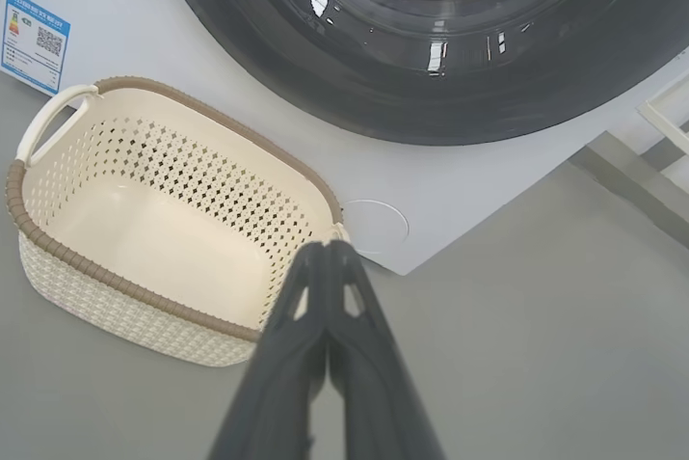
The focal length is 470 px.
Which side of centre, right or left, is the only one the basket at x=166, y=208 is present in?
left
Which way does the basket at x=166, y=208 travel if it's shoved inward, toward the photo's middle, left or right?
right
